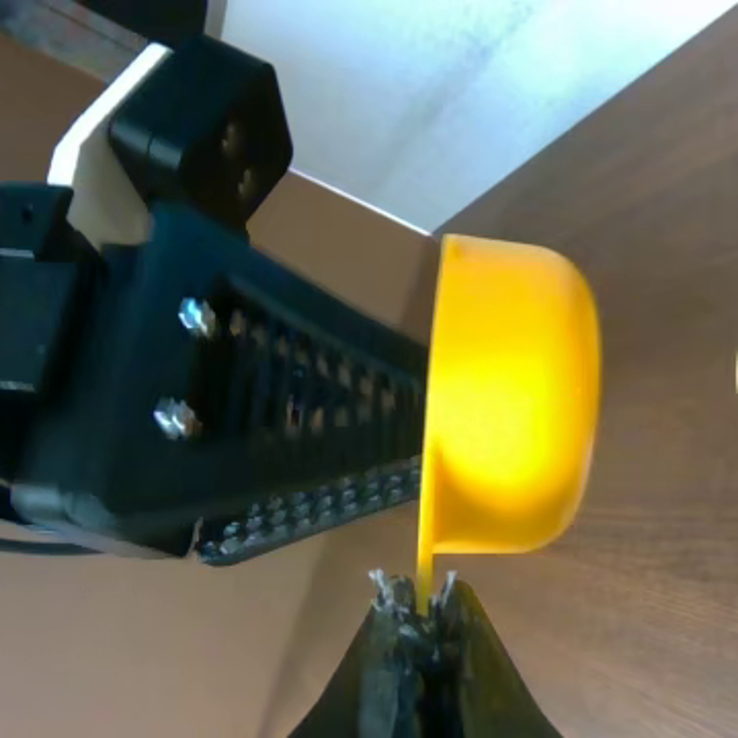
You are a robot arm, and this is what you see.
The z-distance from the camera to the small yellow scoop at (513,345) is 3.8 in.
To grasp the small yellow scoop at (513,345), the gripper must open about 1.0 in.
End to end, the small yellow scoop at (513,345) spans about 1.9 in.
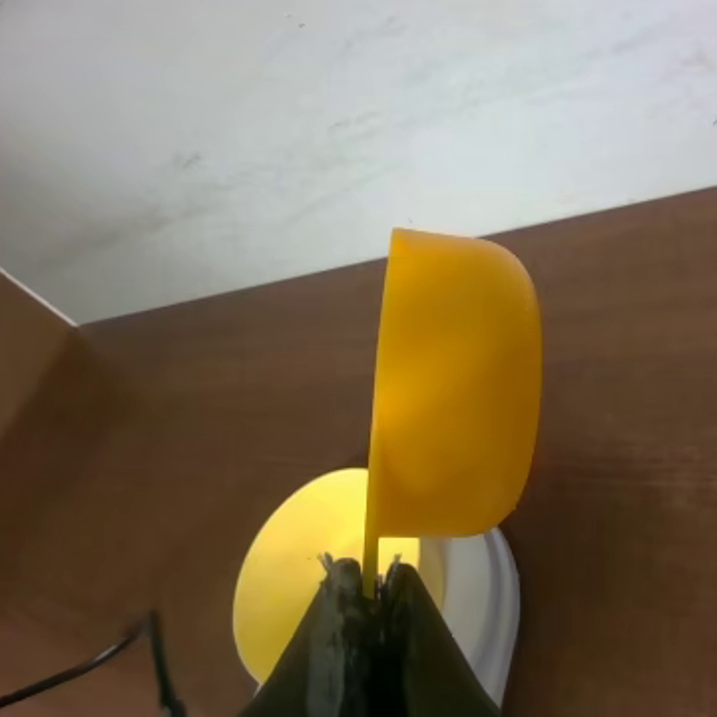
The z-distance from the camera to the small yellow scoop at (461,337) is 4.0 in.
